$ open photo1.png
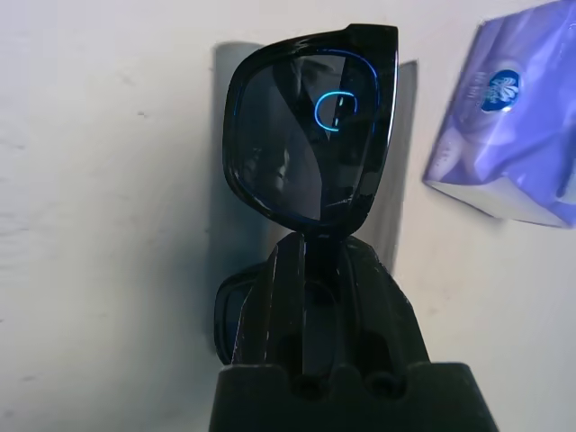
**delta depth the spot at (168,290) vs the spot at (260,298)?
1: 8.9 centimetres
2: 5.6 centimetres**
1

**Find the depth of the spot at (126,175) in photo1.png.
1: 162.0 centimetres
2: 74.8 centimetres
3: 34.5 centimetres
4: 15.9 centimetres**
4

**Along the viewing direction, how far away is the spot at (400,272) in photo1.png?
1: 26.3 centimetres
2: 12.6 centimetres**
1

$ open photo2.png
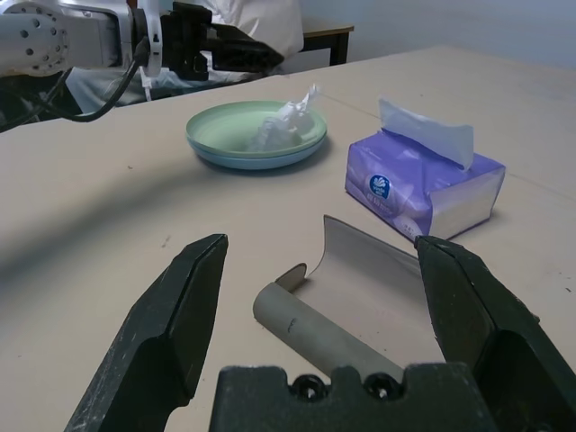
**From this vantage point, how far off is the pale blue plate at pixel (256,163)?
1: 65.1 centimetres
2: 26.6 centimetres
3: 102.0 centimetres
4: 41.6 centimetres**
4

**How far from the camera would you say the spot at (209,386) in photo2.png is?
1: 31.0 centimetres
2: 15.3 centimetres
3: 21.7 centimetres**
3

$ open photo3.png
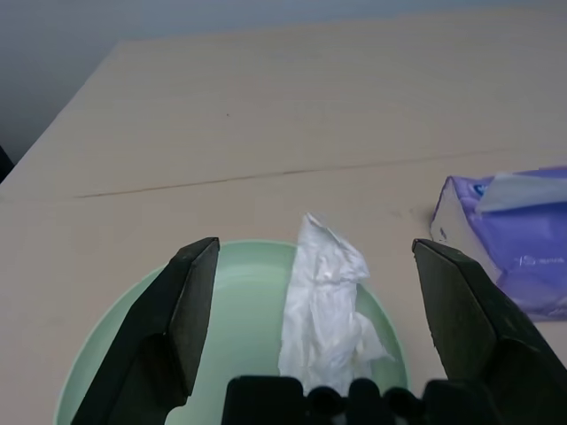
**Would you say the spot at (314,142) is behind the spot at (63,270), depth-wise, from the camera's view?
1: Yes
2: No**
1

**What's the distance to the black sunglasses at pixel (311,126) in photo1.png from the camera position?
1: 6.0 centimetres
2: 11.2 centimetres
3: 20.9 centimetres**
2

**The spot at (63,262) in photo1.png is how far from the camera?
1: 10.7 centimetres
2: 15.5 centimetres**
2

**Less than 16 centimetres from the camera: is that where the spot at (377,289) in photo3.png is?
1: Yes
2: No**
2

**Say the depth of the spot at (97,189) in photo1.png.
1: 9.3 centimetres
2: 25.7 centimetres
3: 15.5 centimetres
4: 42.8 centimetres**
3

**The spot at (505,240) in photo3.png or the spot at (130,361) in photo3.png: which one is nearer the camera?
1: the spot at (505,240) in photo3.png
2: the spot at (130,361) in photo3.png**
2

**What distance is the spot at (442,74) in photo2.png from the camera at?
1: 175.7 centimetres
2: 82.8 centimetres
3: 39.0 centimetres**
2

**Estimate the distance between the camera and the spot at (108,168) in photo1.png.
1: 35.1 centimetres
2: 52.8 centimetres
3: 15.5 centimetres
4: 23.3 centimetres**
3

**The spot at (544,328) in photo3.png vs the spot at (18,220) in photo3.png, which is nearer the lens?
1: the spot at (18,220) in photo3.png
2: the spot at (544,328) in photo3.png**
2

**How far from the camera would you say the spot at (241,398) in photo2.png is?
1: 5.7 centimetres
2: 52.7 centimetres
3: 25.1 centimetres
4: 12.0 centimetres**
1

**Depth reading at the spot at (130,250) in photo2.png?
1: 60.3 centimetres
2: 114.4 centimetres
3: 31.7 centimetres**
3

